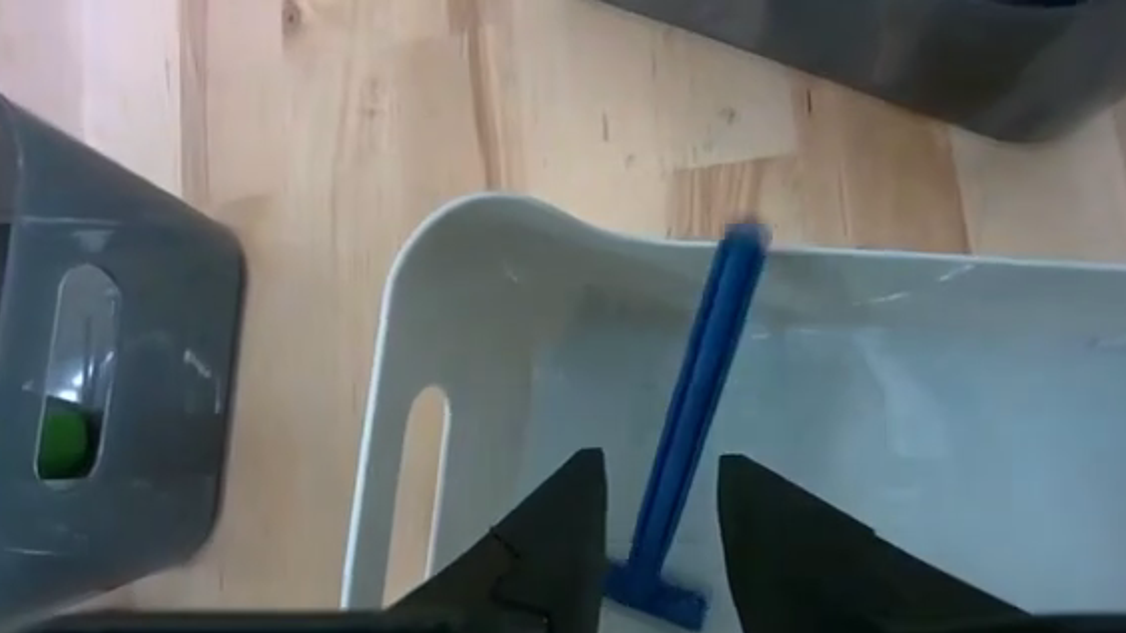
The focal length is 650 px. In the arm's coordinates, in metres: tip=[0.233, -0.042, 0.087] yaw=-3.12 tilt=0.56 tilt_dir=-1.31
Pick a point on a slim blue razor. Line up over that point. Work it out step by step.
Slim blue razor: at (687, 450)
Going straight down, the gripper lands at: (675, 483)
Offset right in the picture ≈ 0.003 m
Offset up in the picture ≈ 0.008 m
Picture right, in the arm's axes = (cos(yaw), sin(yaw)) = (cos(-3.12), sin(-3.12)) = (-1.000, -0.022)
Picture up, in the arm's axes = (-sin(yaw), cos(yaw)) = (0.022, -1.000)
Move = offset right * picture right + offset up * picture up = 0.003 * (-1.000, -0.022) + 0.008 * (0.022, -1.000) = (-0.003, -0.008) m
New position = tip + move = (0.233, -0.042) + (-0.003, -0.008) = (0.230, -0.050) m
Distance to move = sqrt((-0.003)^2 + (-0.008)^2) = 0.009 m
Lined up already (within 0.02 m)? 0.009 < 0.02, so yes
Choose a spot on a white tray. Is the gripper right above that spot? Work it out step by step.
White tray: at (388, 460)
Going straight down, the gripper lands at: (675, 483)
Offset right in the picture ≈ -0.056 m
Offset up in the picture ≈ 0.004 m
Picture right, in the arm's axes = (cos(yaw), sin(yaw)) = (cos(-3.12), sin(-3.12)) = (-1.000, -0.022)
Picture up, in the arm's axes = (-sin(yaw), cos(yaw)) = (0.022, -1.000)
Move = offset right * picture right + offset up * picture up = -0.056 * (-1.000, -0.022) + 0.004 * (0.022, -1.000) = (0.056, -0.003) m
New position = tip + move = (0.233, -0.042) + (0.056, -0.003) = (0.289, -0.045) m
Distance to move = sqrt(0.056^2 + (-0.003)^2) = 0.056 m
Lined up (within 0.02 m)? 0.056 >= 0.02, so no
